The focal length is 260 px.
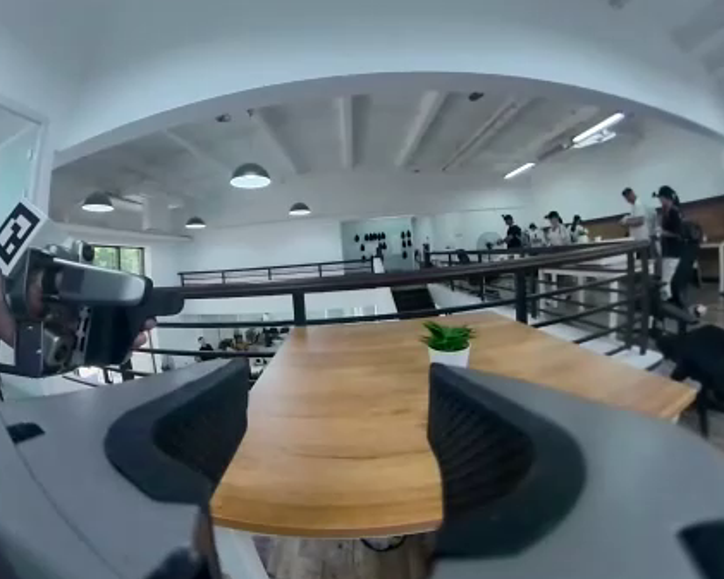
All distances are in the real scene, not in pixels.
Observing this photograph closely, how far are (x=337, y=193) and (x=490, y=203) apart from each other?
449.3 centimetres

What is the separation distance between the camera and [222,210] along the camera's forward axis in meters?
6.47

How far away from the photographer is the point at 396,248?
7.65 metres

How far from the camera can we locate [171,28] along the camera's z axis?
3.408 feet

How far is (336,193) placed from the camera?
680.2cm

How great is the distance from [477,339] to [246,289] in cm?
111.4

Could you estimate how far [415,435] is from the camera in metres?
0.48

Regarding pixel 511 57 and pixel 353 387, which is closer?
pixel 353 387

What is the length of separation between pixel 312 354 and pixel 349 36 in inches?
70.71

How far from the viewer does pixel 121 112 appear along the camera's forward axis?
3.698ft

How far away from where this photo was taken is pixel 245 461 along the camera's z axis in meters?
0.41

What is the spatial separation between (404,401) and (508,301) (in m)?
1.16

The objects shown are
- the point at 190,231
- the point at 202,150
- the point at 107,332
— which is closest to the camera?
the point at 107,332

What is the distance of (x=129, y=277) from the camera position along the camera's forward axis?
152mm

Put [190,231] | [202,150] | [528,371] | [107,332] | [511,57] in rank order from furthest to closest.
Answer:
[190,231], [202,150], [511,57], [528,371], [107,332]

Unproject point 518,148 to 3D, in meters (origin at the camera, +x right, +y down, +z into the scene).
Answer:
(3.862, -3.210, 5.219)

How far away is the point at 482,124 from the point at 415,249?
3998 millimetres

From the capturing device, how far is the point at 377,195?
272.64 inches

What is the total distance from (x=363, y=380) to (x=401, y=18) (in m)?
2.05

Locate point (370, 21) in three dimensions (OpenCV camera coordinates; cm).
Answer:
(10.2, -168.7, 113.0)

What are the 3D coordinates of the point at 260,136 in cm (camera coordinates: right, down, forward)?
(-194.3, -291.5, 419.6)

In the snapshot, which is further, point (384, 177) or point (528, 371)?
point (384, 177)

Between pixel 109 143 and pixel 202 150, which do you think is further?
pixel 202 150
